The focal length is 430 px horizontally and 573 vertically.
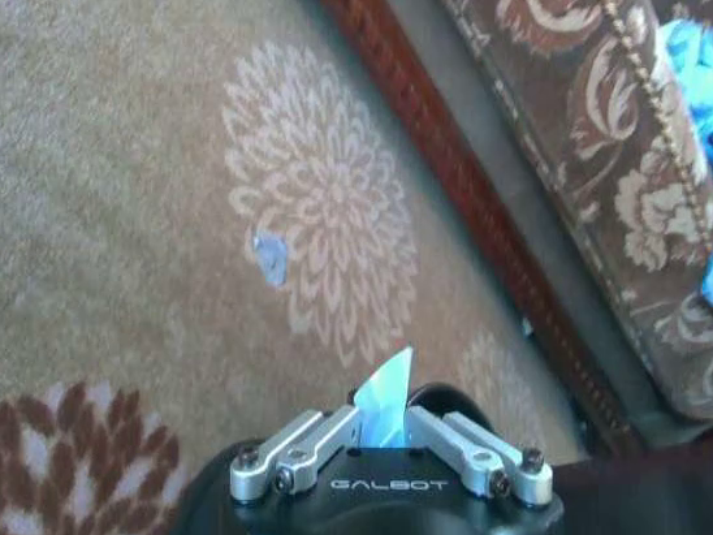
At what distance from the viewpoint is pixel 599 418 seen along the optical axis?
3.895 ft

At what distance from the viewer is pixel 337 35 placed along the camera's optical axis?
0.863 m

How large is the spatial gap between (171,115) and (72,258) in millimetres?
185

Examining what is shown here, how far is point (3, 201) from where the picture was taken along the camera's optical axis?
1.210ft

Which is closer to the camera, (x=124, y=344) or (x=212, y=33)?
(x=124, y=344)

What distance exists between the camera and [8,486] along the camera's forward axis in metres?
0.324

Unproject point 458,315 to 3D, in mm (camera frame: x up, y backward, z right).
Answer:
(-79, -936, 224)

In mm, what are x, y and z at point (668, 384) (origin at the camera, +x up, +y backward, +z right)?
(-194, -940, 690)

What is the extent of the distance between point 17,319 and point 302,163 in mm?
410

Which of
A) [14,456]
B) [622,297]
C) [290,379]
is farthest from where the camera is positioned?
[622,297]

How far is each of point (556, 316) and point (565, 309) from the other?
2.4 centimetres

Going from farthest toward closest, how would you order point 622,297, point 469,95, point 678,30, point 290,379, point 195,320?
point 678,30, point 622,297, point 469,95, point 290,379, point 195,320

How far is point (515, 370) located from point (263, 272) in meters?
0.767

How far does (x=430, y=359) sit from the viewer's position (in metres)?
0.807

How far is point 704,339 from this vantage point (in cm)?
85.2

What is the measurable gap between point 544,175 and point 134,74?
621 millimetres

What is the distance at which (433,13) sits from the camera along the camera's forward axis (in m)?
0.678

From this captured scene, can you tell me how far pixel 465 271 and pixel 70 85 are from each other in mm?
815

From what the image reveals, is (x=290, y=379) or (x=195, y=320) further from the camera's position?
(x=290, y=379)

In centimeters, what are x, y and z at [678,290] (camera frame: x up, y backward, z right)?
(-3.3, -79.7, 60.5)

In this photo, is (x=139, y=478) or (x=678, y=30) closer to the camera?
(x=139, y=478)

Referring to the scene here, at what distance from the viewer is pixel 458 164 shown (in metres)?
0.817

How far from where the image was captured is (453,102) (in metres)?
0.762
